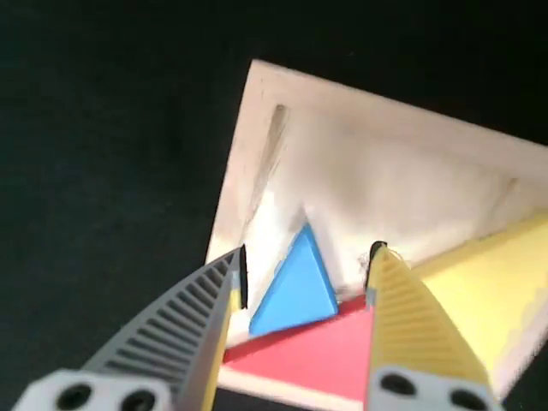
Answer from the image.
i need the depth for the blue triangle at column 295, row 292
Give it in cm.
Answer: Looks like 13.8 centimetres.
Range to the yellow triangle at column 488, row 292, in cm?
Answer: The depth is 13.2 centimetres.
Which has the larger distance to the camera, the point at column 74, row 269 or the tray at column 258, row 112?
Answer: The more distant is the point at column 74, row 269.
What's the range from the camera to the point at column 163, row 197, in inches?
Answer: That's 5.1 inches.
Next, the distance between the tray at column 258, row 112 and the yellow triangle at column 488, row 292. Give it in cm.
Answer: Somewhere around 9.8 centimetres.
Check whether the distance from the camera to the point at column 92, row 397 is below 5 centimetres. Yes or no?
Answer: no
